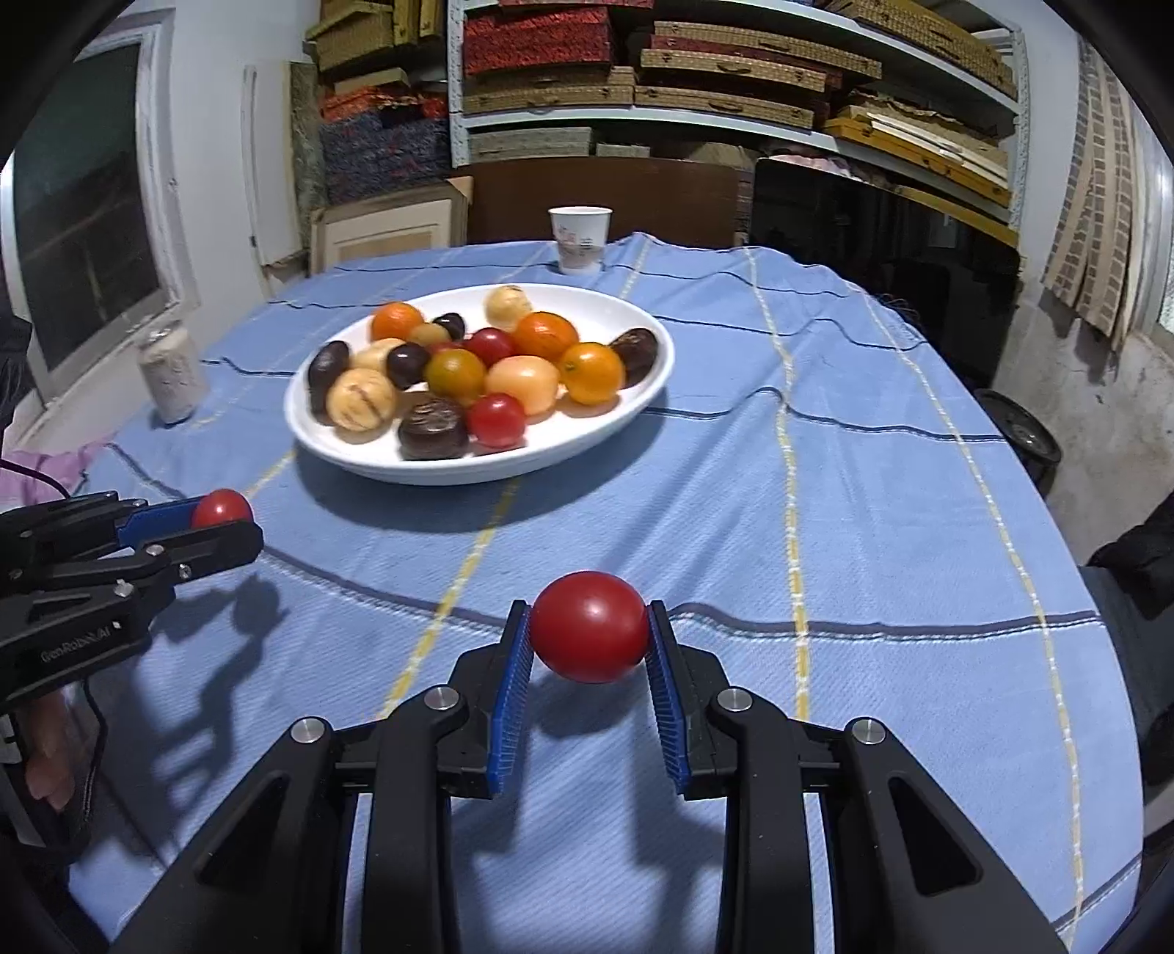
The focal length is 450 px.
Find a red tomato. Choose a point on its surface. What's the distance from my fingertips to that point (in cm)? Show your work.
Where the fingertips would meet: at (593, 624), depth ≈ 12.9 cm
Red tomato: at (588, 621), depth ≈ 10.7 cm
Forward = object depth - fingertip depth = 10.7 - 12.9 = -2.2 cm
Right of the fingertips ≈ -0.1 cm
Down from the fingertips ≈ -0.7 cm
Total distance = √(forward² + right² + down²) = √((-2.2)² + (-0.1)² + (-0.7)²) = 2.3 cm
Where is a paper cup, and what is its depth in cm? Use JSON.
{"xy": [580, 227], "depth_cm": 46.0}
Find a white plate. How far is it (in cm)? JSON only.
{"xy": [385, 465], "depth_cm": 18.5}
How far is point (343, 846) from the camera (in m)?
0.052
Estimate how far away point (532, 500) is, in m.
0.222
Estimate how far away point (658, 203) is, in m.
1.120
